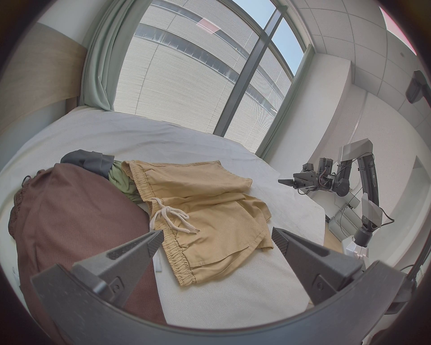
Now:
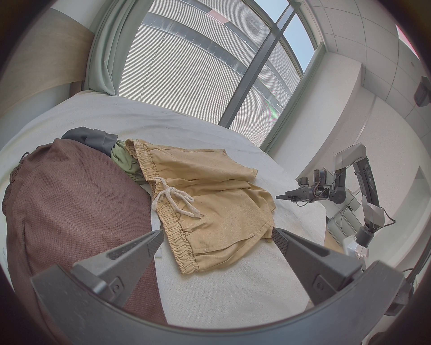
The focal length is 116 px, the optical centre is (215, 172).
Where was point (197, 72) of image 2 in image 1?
[189, 84]
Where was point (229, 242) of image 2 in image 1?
[224, 255]
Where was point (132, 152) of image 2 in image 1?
[129, 173]
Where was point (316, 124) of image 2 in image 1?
[309, 127]
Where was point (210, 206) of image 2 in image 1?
[205, 221]
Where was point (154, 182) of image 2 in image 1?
[151, 202]
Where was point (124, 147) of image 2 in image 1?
[120, 168]
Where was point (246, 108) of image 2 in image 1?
[239, 116]
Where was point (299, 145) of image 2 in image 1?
[294, 148]
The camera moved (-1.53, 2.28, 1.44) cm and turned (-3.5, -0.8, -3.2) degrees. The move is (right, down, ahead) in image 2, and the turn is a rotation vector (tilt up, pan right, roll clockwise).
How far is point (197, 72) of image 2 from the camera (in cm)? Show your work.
Same point in image 1: (189, 84)
Lens distortion: too large to triangulate
Depth ≈ 95.8 cm
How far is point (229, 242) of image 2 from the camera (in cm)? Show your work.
Same point in image 1: (224, 255)
Lens distortion: too large to triangulate
Depth ≈ 21.0 cm
